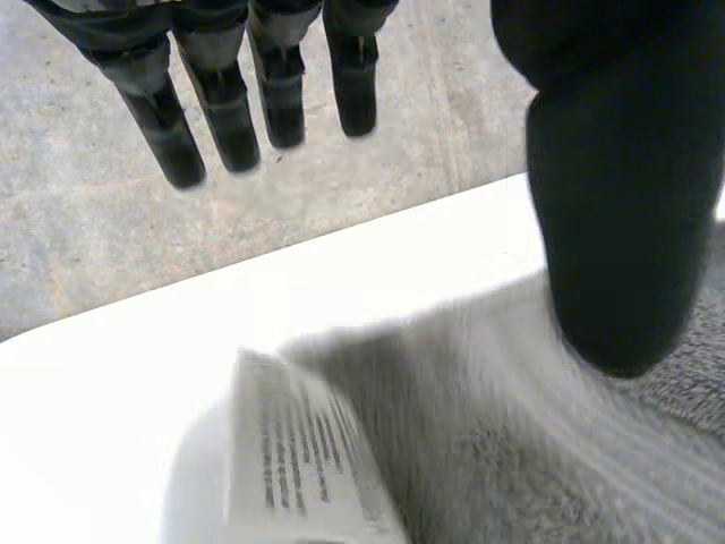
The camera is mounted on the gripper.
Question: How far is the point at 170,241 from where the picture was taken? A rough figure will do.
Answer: Estimated at 50 cm.

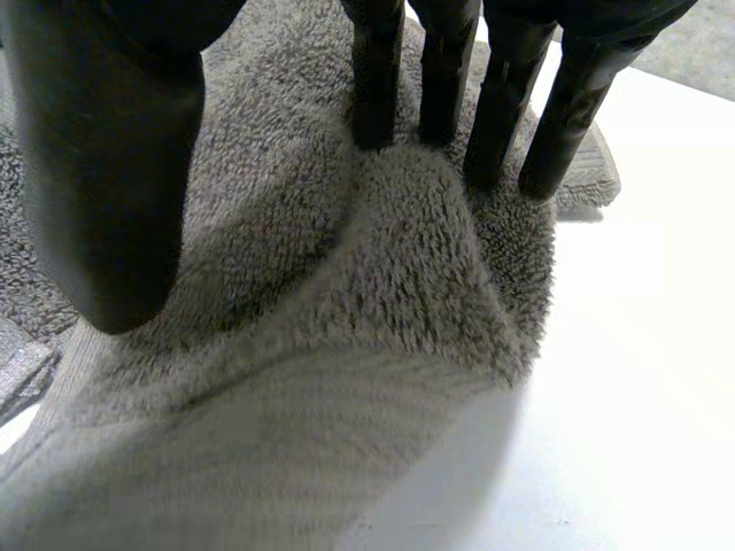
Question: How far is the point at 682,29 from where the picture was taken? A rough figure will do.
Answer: Estimated at 57 cm.

